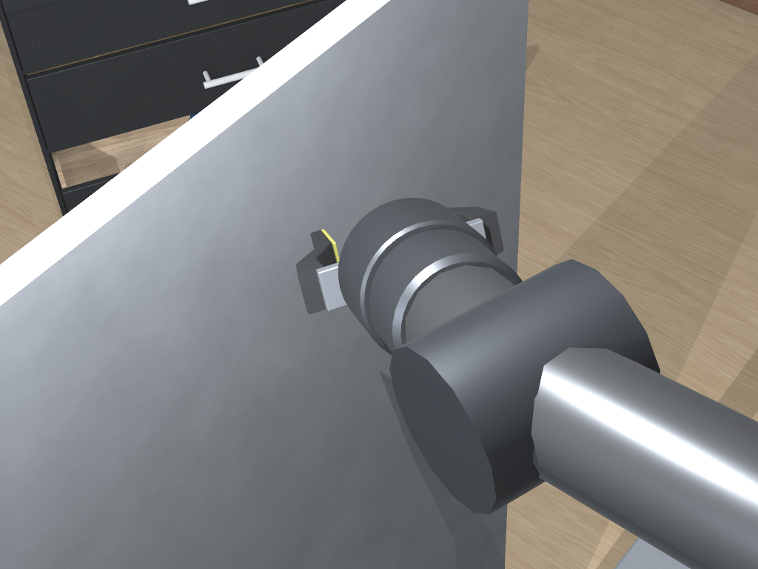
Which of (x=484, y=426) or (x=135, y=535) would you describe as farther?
(x=135, y=535)

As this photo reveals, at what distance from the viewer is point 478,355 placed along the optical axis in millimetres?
495

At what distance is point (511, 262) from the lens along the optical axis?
1.044m

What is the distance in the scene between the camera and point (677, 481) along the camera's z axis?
0.447 metres

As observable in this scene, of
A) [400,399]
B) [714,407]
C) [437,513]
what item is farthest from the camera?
[437,513]

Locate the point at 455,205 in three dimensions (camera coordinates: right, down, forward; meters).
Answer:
(0.053, -0.055, 0.919)

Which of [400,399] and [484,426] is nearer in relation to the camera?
[484,426]

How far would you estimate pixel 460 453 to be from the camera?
508 millimetres

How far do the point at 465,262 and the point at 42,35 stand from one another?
153.6 centimetres

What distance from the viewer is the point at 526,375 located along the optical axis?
1.616ft

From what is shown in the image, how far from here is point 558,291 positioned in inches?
20.24

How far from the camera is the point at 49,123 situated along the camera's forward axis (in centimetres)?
209.2

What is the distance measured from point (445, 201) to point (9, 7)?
1.139 m

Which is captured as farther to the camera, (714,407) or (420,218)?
(420,218)

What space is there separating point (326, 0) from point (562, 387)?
1711 millimetres

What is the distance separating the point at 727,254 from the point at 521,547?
0.710 metres

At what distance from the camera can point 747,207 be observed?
2.439m

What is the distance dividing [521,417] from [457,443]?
3.1 cm

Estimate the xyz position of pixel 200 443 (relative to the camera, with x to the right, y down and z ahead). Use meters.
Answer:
(-0.106, 0.095, 0.793)

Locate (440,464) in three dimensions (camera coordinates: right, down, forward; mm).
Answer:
(25, 73, 536)

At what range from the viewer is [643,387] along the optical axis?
475mm

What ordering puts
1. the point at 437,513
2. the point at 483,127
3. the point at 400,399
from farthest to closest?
the point at 437,513 → the point at 483,127 → the point at 400,399

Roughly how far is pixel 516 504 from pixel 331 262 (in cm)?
140.1
